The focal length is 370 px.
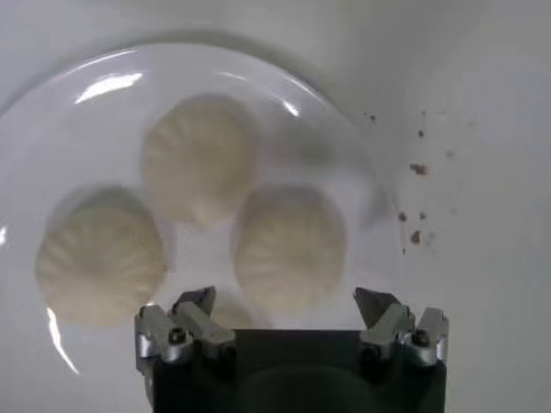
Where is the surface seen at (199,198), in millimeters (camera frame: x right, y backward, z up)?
(-53, -255, 6)

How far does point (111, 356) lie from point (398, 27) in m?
0.337

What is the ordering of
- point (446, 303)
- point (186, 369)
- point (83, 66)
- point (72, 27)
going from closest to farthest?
point (186, 369), point (83, 66), point (72, 27), point (446, 303)

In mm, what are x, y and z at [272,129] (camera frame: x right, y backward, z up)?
(-3, -272, 57)

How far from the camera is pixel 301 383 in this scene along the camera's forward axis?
0.427 ft

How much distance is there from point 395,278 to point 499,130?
160 millimetres

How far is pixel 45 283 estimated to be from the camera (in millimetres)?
219

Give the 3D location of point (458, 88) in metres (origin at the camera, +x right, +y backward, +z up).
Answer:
(0.154, -0.310, 0.100)

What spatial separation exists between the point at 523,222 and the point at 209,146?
0.905ft

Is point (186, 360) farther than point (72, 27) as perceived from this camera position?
No

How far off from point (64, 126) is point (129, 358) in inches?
6.64

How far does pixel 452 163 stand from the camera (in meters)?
0.310

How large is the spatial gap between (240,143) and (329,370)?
0.541 ft

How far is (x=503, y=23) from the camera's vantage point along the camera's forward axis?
0.317 meters

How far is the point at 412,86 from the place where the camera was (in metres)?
0.304

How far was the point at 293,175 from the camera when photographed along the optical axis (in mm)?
280

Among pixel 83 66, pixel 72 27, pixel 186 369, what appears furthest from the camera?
pixel 72 27

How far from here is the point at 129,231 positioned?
246 millimetres

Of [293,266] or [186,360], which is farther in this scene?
[293,266]

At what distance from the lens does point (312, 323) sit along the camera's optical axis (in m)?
0.288

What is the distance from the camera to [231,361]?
142 millimetres

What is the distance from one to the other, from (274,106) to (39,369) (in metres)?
0.245

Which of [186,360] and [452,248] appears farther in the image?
[452,248]
